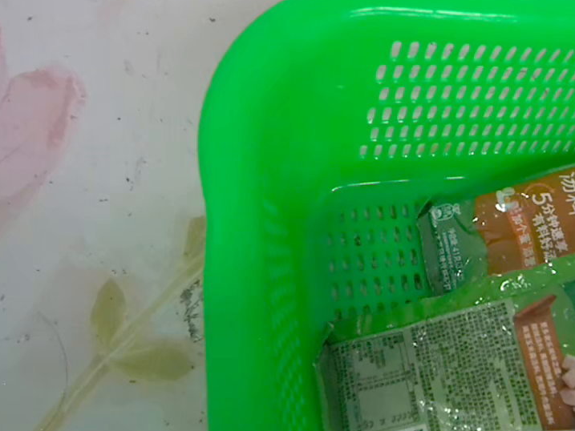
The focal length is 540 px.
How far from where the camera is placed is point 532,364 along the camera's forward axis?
202mm

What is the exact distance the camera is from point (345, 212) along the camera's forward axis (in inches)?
10.44

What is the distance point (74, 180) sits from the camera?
0.881 ft

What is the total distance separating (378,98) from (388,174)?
4.9 centimetres

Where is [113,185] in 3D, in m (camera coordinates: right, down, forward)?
(-0.072, -0.013, 0.268)

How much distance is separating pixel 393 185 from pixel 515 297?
85mm

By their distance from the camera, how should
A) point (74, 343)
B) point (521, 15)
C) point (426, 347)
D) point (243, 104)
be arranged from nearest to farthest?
point (243, 104) → point (521, 15) → point (426, 347) → point (74, 343)

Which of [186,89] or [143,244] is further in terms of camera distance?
[186,89]

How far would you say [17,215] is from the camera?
0.860ft

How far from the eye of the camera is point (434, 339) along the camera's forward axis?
0.222m

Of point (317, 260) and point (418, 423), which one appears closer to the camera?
point (418, 423)

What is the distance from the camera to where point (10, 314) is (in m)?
0.249

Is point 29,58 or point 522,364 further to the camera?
point 29,58

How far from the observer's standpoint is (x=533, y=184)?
24.2 cm

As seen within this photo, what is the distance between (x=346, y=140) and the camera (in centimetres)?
24.7

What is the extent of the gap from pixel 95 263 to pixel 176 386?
59 millimetres

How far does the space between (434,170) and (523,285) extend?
0.078 meters

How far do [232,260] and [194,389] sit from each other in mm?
101

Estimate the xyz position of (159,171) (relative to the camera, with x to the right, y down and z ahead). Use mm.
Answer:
(-54, -20, 272)

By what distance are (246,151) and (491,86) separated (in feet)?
0.391

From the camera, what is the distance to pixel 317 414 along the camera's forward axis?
0.227 m

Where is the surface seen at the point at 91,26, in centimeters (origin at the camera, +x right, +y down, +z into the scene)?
(-9.0, -8.7, 29.6)

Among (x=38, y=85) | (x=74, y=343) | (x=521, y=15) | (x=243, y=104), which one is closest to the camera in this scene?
(x=243, y=104)
